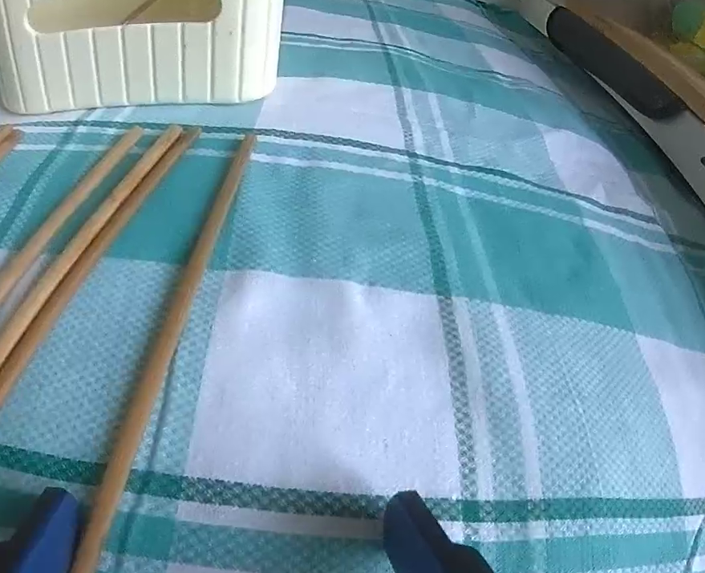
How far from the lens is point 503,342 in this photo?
0.170m

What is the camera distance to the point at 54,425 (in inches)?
4.37

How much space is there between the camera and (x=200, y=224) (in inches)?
6.96

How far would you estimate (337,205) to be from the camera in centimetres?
20.1

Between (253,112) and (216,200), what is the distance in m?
0.083

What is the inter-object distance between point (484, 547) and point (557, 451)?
4.3cm

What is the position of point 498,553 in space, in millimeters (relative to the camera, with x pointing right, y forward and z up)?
(44, 118, -70)

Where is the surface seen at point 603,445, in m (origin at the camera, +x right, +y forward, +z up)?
(0.090, 0.150, -0.050)

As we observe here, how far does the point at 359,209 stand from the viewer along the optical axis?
0.203m

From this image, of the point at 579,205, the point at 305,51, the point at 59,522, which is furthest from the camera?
the point at 305,51

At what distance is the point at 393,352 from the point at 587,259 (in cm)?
12.7

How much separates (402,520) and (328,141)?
0.183 m

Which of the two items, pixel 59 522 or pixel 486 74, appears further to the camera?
pixel 486 74

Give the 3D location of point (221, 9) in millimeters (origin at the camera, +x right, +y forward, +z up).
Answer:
(-54, 207, 137)

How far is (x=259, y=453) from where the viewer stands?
0.122m

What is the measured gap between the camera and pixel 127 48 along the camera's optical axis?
8.21 inches

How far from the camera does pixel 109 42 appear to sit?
8.01 inches

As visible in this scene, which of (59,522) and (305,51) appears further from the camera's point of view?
(305,51)

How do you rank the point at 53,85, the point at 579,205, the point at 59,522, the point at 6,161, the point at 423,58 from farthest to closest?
1. the point at 423,58
2. the point at 579,205
3. the point at 53,85
4. the point at 6,161
5. the point at 59,522

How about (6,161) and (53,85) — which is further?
(53,85)

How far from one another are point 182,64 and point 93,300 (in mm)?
144

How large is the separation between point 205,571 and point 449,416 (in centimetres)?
8.3

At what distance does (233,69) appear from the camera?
0.767ft
